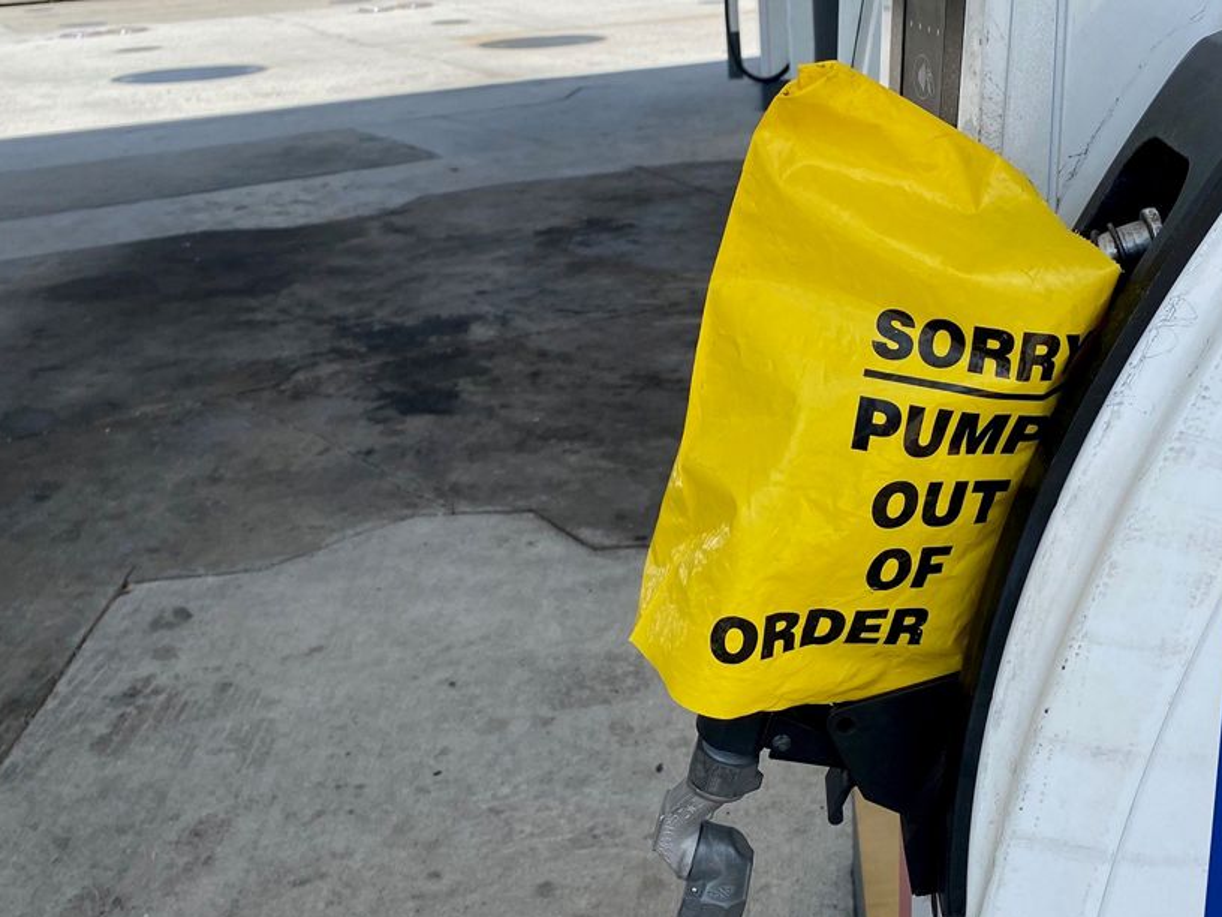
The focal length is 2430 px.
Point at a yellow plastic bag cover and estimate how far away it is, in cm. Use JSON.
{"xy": [858, 403], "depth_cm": 95.4}
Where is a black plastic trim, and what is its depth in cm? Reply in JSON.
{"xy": [1215, 158], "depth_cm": 95.5}
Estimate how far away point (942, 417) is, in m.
0.97
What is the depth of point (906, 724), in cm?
108.6
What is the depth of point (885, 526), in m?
0.99
